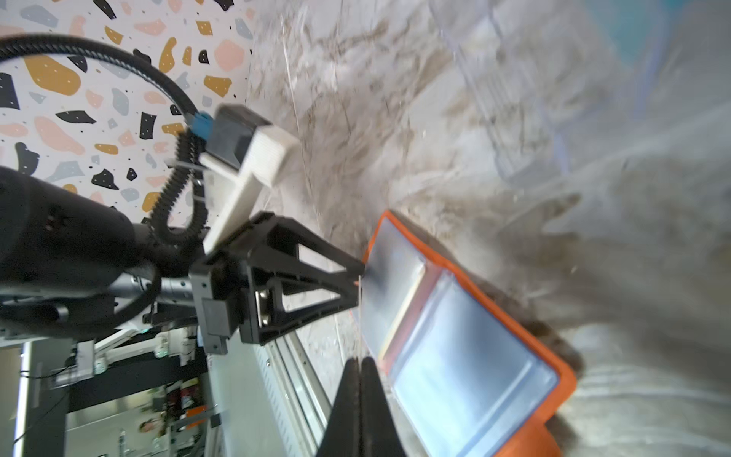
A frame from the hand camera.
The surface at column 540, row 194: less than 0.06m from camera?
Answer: no
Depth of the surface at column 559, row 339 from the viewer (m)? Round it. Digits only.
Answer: 0.12
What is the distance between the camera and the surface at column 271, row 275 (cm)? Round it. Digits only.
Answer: 17
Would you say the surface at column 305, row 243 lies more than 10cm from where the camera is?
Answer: yes
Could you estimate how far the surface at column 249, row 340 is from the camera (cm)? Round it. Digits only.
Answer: 18
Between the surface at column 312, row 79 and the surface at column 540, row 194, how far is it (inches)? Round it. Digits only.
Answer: 11
